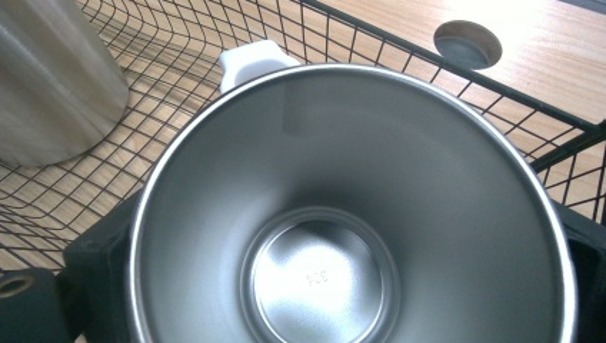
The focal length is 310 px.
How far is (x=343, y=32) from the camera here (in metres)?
0.232

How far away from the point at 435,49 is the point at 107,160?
9.18 inches

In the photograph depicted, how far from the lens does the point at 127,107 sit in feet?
0.648

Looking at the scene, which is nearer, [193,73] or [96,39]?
[96,39]

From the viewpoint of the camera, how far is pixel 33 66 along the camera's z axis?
0.135 meters

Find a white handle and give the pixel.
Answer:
(253, 59)

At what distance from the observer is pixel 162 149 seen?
0.186 meters

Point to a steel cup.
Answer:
(350, 215)

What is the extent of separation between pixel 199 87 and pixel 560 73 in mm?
253

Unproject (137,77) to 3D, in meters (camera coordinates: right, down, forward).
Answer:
(-0.111, -0.063, 0.208)

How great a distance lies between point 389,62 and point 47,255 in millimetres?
238

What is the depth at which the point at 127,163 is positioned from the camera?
182mm

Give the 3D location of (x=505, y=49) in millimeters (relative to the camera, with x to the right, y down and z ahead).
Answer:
(151, -91, 229)

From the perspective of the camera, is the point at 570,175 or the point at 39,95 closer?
the point at 39,95

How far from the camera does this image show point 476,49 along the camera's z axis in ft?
0.804

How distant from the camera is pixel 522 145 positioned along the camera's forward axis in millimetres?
195

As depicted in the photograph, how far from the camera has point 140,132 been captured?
0.190 meters

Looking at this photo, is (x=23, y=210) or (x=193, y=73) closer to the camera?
(x=23, y=210)
